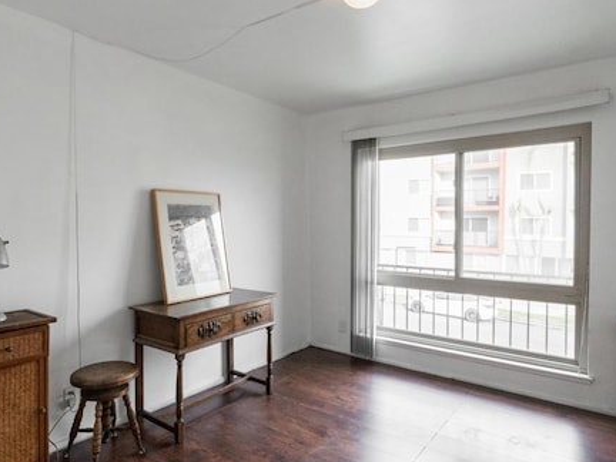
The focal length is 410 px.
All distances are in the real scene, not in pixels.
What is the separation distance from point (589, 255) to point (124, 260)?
333 cm

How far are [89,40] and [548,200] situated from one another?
3.51 metres

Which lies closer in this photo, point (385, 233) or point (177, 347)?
point (177, 347)

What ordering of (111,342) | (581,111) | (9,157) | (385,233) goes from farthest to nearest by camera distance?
(385,233)
(581,111)
(111,342)
(9,157)

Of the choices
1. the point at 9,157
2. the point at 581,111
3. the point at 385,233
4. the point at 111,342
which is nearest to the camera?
the point at 9,157

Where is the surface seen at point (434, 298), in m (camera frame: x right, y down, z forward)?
(1.18, 0.64, 4.00)

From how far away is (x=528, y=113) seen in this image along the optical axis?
327 cm

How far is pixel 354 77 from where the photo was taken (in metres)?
3.35

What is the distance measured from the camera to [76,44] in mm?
2423

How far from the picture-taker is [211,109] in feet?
11.0

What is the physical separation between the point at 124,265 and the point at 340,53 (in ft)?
6.81

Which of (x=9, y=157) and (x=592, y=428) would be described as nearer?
(x=9, y=157)

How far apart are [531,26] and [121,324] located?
3156 mm

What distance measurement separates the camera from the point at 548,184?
338 cm

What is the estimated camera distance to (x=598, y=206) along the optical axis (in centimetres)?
311

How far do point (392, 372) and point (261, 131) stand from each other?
254cm

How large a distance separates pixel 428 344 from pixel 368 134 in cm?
205

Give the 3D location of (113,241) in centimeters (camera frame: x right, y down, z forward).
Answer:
(-130, 7, 266)

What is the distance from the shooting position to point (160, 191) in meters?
2.91

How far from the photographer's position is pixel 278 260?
4140 mm

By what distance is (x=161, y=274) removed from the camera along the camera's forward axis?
2840 millimetres

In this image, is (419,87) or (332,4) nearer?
(332,4)

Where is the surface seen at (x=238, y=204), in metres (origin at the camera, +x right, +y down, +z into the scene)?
(-0.63, -0.24, 3.65)
